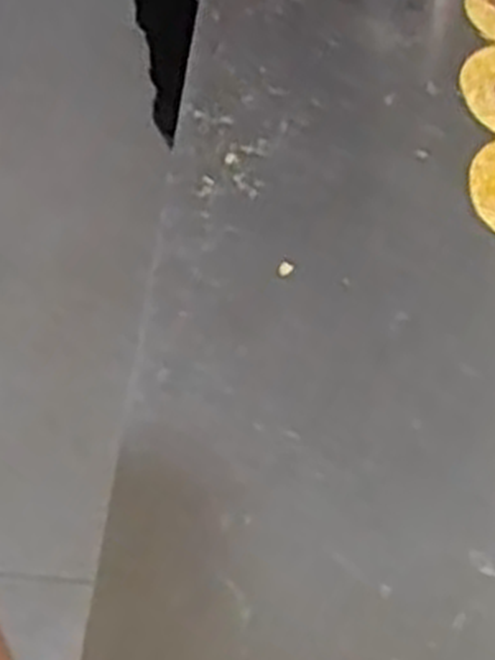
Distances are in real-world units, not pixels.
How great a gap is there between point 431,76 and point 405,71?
0.056 feet

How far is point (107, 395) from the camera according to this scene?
1.49 meters

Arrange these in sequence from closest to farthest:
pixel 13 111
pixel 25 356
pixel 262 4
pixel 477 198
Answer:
pixel 477 198 → pixel 262 4 → pixel 25 356 → pixel 13 111

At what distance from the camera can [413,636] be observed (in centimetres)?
51.7

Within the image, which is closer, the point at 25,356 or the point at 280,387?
the point at 280,387

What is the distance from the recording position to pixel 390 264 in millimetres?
636

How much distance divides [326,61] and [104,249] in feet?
3.22

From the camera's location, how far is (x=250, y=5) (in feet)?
2.50

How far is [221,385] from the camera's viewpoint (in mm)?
587

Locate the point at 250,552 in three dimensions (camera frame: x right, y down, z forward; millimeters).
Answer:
(2, 99, 533)

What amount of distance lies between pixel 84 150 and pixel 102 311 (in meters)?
0.28

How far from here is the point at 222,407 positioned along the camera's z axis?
58.1 cm

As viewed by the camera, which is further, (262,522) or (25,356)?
(25,356)

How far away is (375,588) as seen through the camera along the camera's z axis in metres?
0.53

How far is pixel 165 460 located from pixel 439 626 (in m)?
0.15

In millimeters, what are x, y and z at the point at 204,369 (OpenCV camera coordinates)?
(-21, 20, 592)

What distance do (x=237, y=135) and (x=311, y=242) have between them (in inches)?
3.44

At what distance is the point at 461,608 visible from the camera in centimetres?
52.4

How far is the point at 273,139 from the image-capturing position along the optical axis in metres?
0.69

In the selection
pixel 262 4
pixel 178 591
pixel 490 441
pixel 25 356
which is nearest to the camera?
pixel 178 591

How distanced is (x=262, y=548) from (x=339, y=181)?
0.782ft

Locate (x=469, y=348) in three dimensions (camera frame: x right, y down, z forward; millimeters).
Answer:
(114, 9, 601)

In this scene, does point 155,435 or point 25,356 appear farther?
point 25,356
